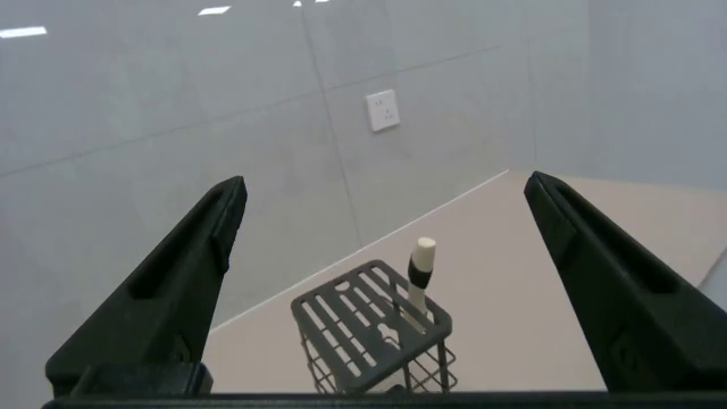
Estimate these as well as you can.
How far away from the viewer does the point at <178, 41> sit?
592 millimetres.
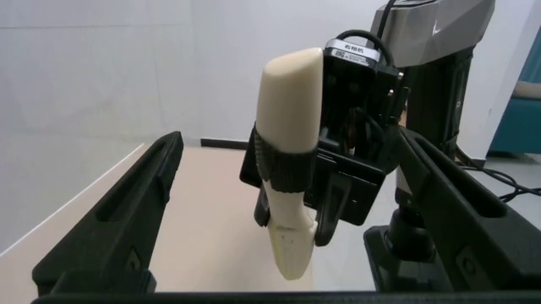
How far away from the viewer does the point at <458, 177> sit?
97 millimetres.
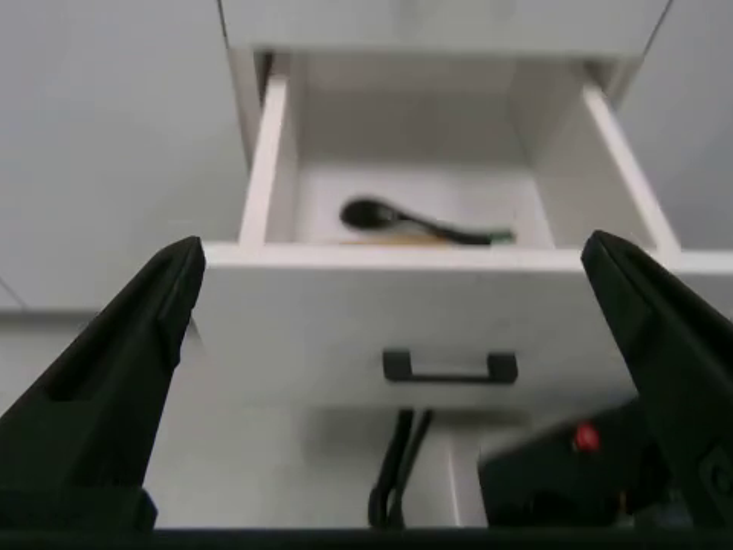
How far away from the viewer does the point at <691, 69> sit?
466 millimetres.
